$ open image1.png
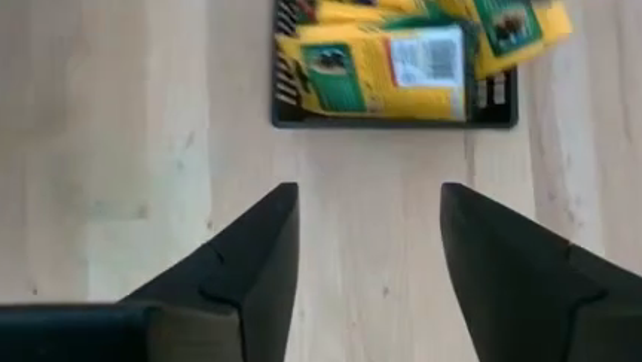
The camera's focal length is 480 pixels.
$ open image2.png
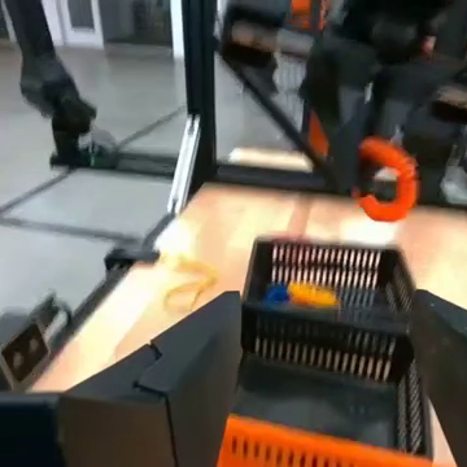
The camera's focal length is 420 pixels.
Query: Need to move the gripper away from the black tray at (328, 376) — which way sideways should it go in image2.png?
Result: Left
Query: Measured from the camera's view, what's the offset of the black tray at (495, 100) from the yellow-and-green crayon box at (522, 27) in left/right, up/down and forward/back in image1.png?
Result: Left by 0.000 m; down by 0.042 m; forward by 0.045 m
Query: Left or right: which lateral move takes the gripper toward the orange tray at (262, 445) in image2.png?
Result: Left
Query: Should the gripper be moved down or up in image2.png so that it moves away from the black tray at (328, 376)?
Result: Up
